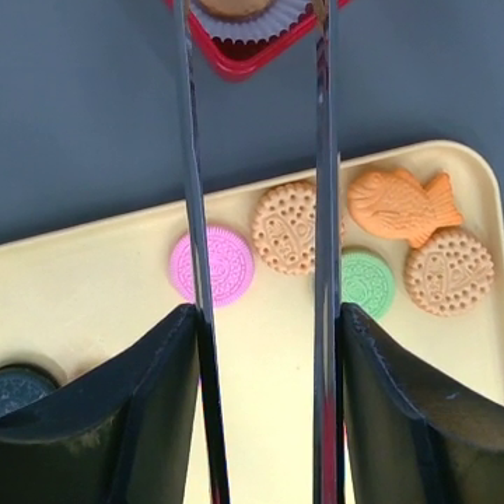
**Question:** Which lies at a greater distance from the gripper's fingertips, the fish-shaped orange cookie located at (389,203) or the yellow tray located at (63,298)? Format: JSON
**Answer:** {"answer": "yellow tray"}

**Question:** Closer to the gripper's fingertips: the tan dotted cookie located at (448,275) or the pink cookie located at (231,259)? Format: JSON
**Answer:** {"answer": "pink cookie"}

